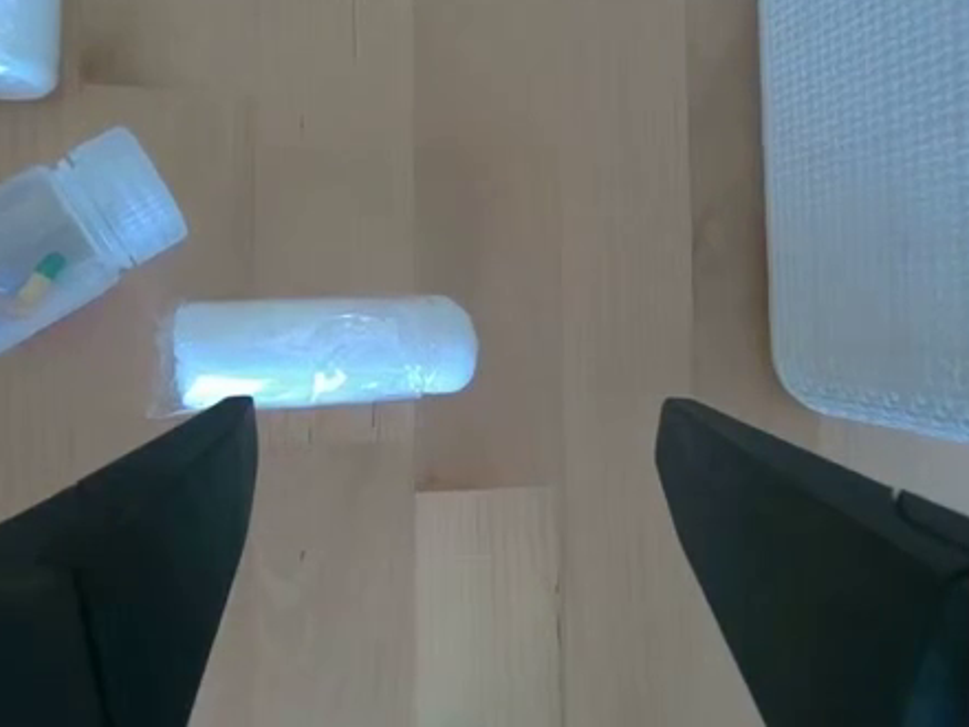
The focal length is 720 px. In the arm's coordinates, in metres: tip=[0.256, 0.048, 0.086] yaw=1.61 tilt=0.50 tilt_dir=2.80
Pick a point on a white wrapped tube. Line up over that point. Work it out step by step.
White wrapped tube: at (322, 353)
Where the gripper would land: (354, 433)
Error right in the image ≈ -0.012 m
Error up in the image ≈ 0.020 m
Image right, in the arm's axes = (cos(yaw), sin(yaw)) = (cos(1.61), sin(1.61)) = (-0.039, 0.999)
Image up, in the arm's axes = (-sin(yaw), cos(yaw)) = (-0.999, -0.039)
Move = error right × image right + error up × image up = -0.012 × (-0.039, 0.999) + 0.020 × (-0.999, -0.039) = (-0.020, -0.013) m
New position = tip + move = (0.256, 0.048) + (-0.020, -0.013) = (0.236, 0.035) m
Distance to move = √((-0.020)² + (-0.013)²) = 0.024 m
Already lined up (within 0.02 m)? 0.024 ≥ 0.02, so no
